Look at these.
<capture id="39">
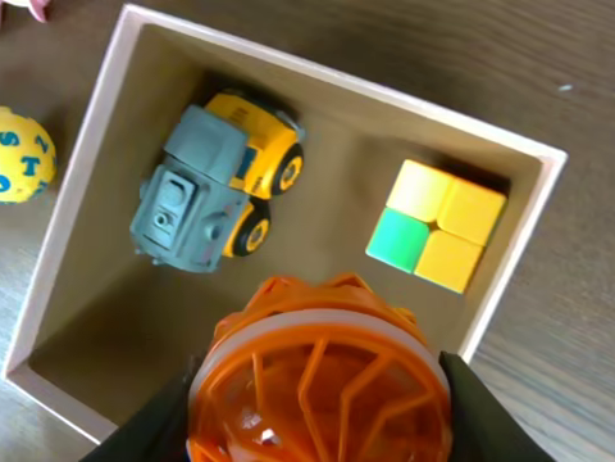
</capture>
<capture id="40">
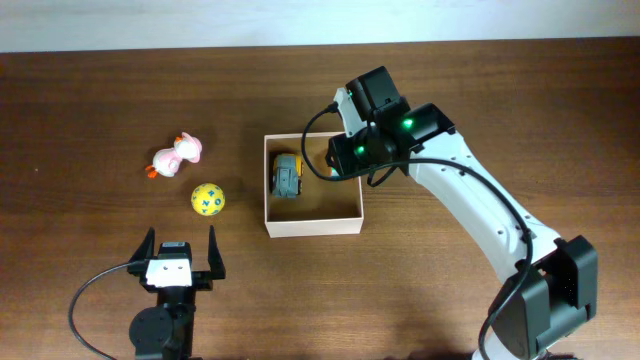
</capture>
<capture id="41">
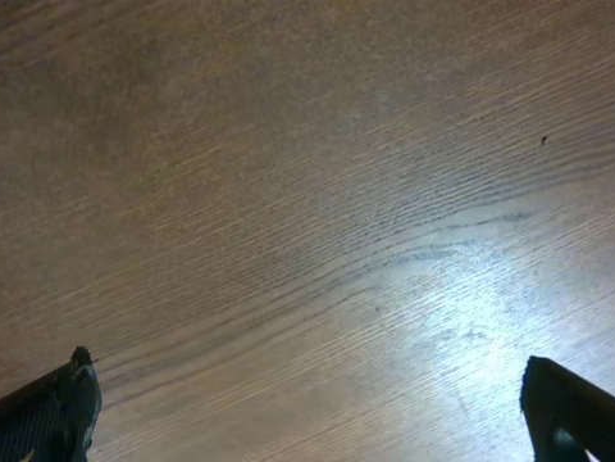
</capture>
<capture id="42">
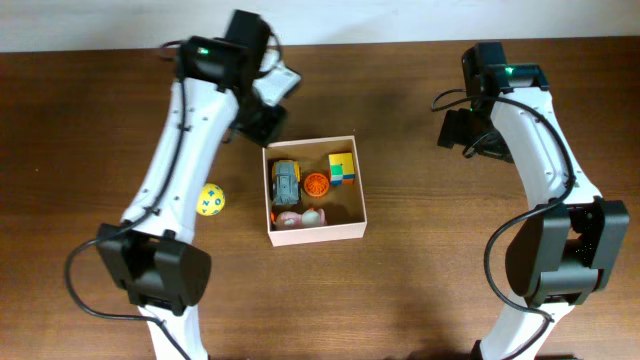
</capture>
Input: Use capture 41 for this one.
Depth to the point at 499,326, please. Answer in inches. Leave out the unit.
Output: 10
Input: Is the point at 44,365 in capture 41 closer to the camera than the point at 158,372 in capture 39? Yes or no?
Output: Yes
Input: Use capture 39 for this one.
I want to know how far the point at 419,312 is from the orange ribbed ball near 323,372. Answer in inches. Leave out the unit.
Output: 7
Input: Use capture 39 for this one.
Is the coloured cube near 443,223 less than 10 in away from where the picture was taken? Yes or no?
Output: Yes
